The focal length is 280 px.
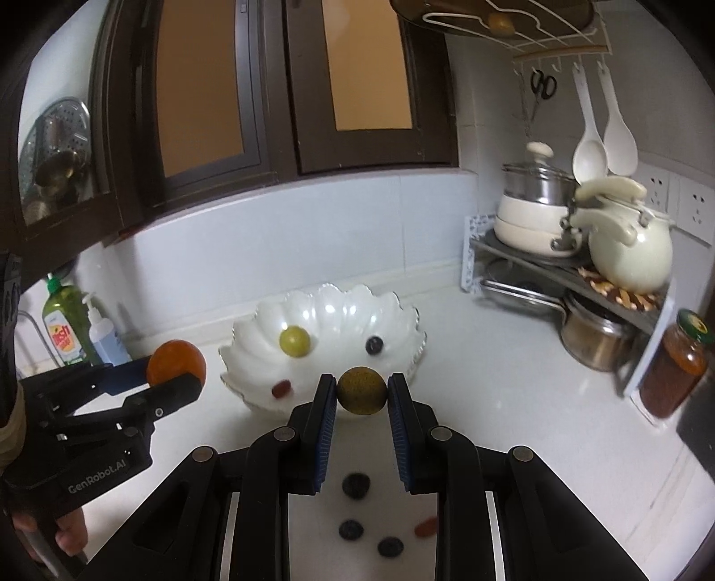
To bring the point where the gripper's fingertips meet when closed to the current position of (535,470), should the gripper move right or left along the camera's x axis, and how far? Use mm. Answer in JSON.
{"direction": "right", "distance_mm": 47}

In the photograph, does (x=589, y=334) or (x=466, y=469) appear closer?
(x=466, y=469)

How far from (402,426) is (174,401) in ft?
0.410

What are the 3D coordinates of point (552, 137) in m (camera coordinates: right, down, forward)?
(0.344, -0.307, 0.337)

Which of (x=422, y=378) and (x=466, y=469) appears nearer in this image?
(x=466, y=469)

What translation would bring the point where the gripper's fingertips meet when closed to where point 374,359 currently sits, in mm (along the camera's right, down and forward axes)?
(18, 39, 269)

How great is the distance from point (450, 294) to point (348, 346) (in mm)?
262

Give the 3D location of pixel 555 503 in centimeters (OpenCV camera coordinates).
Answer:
(4.9, 5.0, 4.3)

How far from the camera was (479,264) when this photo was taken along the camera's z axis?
52.5 cm

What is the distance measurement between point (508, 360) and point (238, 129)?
675mm

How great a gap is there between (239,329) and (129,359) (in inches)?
10.67

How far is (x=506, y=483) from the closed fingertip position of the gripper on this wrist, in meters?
0.082

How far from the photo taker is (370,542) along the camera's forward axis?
0.183m

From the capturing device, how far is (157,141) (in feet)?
1.305

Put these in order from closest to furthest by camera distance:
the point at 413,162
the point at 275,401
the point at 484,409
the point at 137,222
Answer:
the point at 484,409 < the point at 275,401 < the point at 137,222 < the point at 413,162

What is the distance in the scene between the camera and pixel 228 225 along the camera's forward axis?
1.363ft

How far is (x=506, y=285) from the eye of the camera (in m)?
0.427

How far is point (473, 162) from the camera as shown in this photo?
501 mm

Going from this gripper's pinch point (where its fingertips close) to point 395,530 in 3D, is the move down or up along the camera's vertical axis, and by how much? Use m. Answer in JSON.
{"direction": "down", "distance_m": 0.170}

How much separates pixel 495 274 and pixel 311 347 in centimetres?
39.8

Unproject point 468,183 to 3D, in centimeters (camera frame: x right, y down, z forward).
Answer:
(22.4, -25.9, 50.4)

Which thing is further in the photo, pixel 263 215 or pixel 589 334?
pixel 263 215

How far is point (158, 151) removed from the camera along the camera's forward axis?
41.0 cm

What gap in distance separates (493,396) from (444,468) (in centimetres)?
30.2

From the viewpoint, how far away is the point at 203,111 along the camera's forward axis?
1.339 feet

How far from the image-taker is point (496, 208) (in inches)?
21.62

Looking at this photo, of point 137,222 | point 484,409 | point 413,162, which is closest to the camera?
point 484,409
